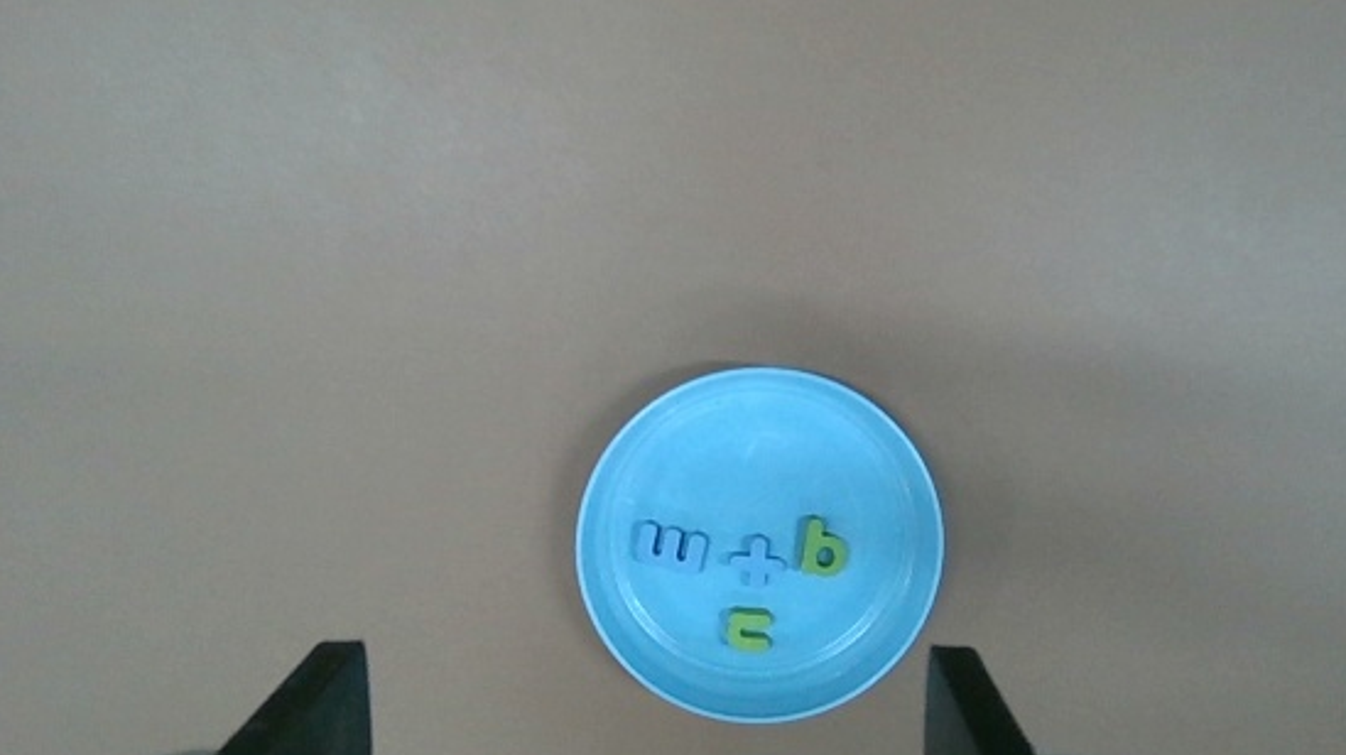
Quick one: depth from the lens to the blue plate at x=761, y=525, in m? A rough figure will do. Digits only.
0.54
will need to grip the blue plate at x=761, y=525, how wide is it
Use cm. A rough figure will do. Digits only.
20
